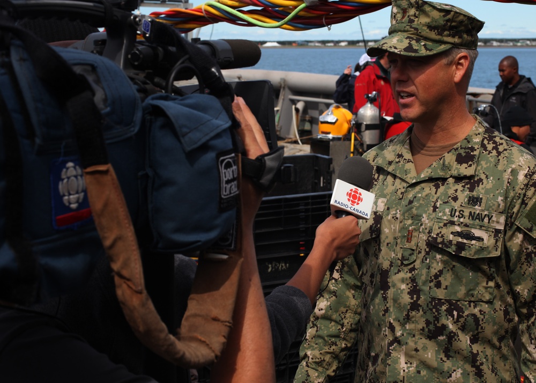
Q1. How far away from the viewer does the microphone at (231, 52) sit? (Unit: m) A rough figure will do.
A1. ~1.9 meters.

Q2. Tell me how far into the scene the worn leather strap sits, measured from the camera. (Unit: m) A rough figure will do.
A2. ~1.5 meters.

Q3. How far apart are the worn leather strap at (135, 297) and the microphone at (231, 52) in real space, point to point? (Unit: m) A rough figure will do.
A3. ~0.6 meters.

Q4. From this vantage point, how far off is pixel (9, 145)? (Unit: m) A rough figure will do.
A4. ~1.4 meters.

Q5. Pixel (216, 127) nearer to the lens than pixel (488, 157)?
A5. Yes.

